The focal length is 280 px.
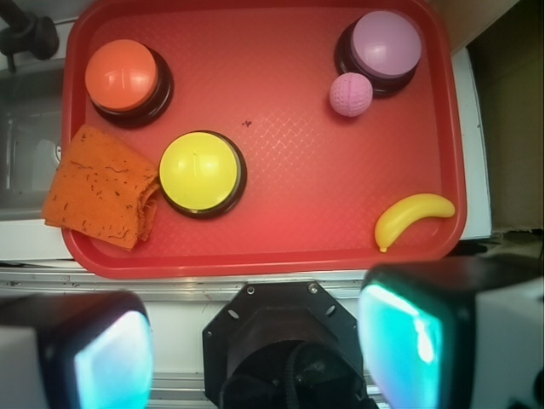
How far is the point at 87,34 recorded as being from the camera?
0.288 meters

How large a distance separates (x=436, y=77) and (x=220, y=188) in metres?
0.263

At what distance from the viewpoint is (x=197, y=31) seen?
0.294 meters

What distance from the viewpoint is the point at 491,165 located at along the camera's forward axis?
30.1 centimetres

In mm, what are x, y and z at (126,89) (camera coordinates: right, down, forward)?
(-125, -112, 257)

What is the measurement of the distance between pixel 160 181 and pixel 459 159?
304 millimetres

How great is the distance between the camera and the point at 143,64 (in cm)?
25.9

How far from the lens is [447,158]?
28.7 cm

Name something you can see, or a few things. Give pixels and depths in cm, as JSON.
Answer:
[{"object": "red textured plastic tray", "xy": [280, 230], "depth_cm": 28.7}]

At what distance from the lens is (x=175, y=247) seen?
28.4 cm

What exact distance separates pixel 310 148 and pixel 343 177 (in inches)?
1.80

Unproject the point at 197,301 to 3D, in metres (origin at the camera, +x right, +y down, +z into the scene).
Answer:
(-0.062, 0.094, 0.284)

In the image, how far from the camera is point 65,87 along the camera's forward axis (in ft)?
0.917

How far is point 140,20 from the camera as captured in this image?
293 millimetres

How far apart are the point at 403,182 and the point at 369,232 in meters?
0.064
